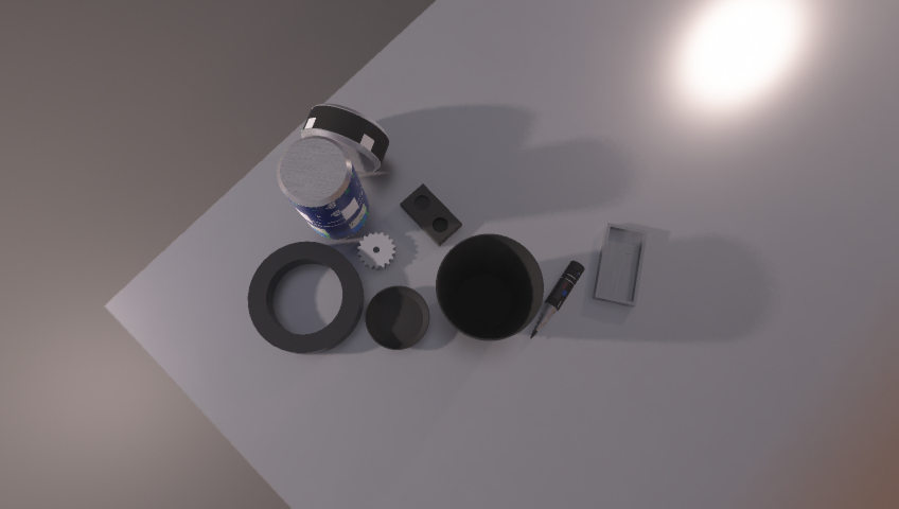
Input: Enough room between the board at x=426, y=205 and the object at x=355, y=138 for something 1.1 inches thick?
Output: Yes
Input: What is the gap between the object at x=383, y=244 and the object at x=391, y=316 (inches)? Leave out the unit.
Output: 0.9
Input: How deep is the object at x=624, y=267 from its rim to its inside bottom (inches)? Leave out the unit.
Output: 0.3
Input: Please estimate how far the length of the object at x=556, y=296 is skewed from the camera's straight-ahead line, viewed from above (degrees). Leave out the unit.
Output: 34
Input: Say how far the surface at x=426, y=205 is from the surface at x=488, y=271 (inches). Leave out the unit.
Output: 3.8
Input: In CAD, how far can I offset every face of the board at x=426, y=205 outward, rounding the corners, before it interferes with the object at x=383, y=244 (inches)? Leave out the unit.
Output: 1.2
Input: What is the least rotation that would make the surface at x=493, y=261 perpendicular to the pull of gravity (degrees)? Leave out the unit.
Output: 77
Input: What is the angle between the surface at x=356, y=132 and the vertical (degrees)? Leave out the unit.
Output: 63
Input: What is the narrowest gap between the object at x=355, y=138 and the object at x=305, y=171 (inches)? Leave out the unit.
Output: 0.5
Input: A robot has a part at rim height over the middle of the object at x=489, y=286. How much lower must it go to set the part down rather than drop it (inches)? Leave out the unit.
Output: 3.7
